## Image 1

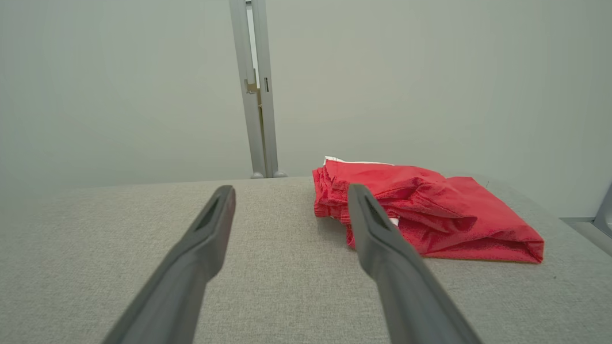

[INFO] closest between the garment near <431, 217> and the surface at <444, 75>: garment near <431, 217>
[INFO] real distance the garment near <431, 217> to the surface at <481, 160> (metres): 0.63
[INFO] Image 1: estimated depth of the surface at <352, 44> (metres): 0.68
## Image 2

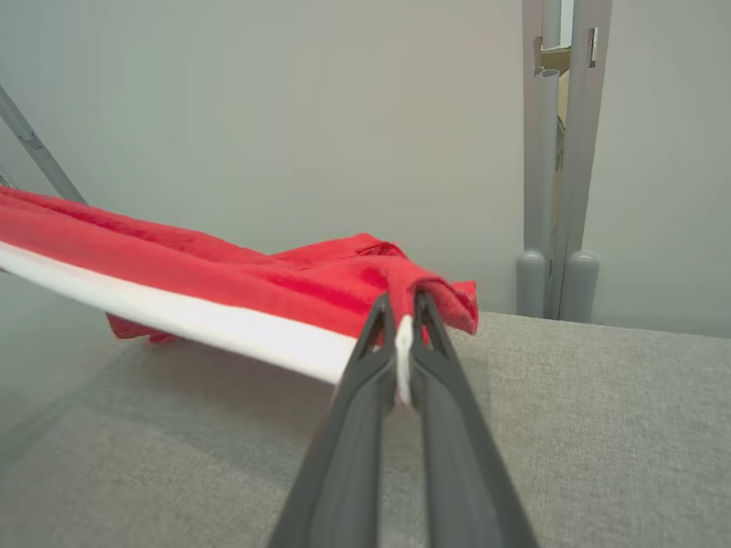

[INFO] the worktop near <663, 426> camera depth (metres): 0.19
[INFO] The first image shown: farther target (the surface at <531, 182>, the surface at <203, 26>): surface at <531, 182>
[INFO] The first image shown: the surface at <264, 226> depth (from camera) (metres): 0.37
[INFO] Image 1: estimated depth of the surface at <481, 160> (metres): 0.82
